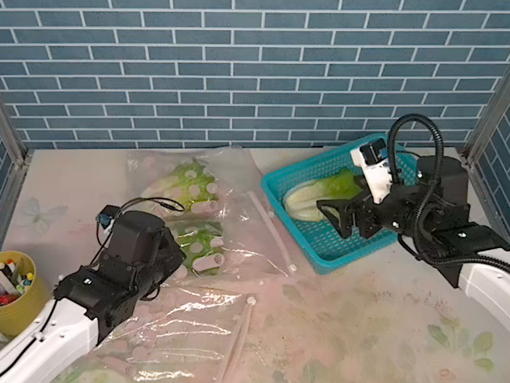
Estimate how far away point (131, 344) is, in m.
0.898
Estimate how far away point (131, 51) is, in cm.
104.8
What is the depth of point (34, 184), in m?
1.179
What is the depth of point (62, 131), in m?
1.223
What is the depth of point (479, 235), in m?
0.609
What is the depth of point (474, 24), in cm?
100.1
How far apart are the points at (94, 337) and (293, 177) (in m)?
0.643
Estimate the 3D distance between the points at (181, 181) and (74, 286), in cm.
50.6
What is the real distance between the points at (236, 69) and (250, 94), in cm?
8.0
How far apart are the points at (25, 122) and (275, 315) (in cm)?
78.2
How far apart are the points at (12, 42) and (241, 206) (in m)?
0.612
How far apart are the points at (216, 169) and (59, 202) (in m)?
0.386
